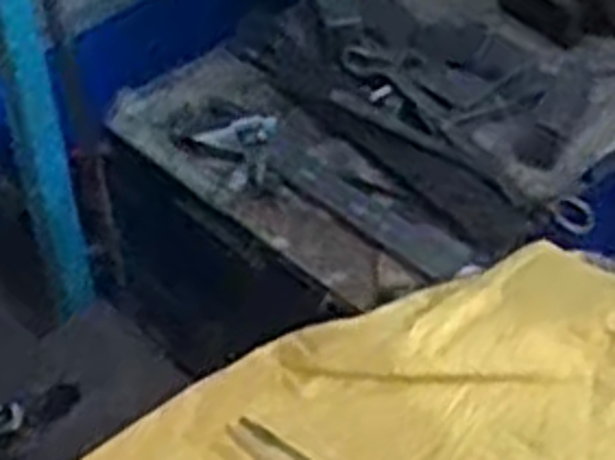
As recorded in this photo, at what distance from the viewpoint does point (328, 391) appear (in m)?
0.550

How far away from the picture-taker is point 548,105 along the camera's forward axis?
3.190ft

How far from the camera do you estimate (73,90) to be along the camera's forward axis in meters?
0.974

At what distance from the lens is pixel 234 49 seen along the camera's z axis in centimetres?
103.4

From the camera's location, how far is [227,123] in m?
0.993

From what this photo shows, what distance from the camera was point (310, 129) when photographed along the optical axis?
98.8cm

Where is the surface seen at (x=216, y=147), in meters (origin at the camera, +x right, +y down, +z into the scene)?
(-0.066, -0.060, 0.977)

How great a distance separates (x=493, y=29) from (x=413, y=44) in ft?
0.205

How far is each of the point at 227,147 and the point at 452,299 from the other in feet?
1.431

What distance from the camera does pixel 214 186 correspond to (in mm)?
953

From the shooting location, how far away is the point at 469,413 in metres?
0.539

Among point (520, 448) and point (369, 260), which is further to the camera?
point (369, 260)

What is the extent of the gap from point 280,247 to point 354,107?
0.139 meters

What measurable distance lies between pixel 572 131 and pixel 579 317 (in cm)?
43.3

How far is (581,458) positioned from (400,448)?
2.79 inches

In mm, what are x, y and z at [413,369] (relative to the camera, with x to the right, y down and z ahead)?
(44, 58, 550)

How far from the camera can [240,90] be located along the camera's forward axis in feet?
3.335

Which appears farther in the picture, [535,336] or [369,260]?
[369,260]

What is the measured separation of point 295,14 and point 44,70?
0.216 meters

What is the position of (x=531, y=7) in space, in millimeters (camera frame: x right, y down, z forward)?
(172, -170, 1041)
